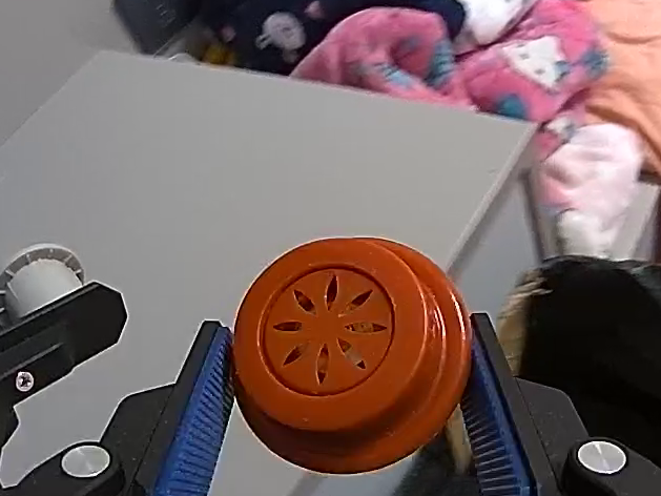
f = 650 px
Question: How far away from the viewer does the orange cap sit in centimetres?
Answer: The orange cap sits about 10.4 cm away.

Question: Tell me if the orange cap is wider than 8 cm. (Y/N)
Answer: N

